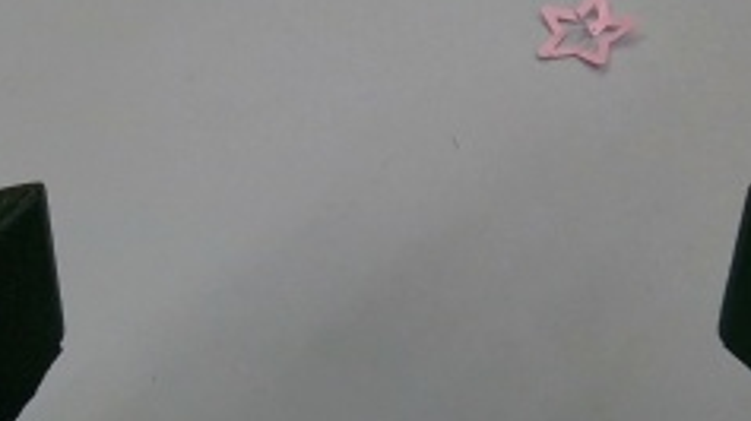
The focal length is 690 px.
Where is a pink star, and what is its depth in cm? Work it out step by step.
Location: (606, 30)
Edge pixels: (545, 23), (627, 29)
Apparent size = √((627 - 545)² + (29 - 23)²) = 82 px
Actual size ≈ 2.5 cm
Depth = focal length × actual size / apparent size = 690 × 2.5 / 82 = 21.0 cm
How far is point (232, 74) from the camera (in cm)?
23.7
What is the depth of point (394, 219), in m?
0.194
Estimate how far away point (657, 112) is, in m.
0.195
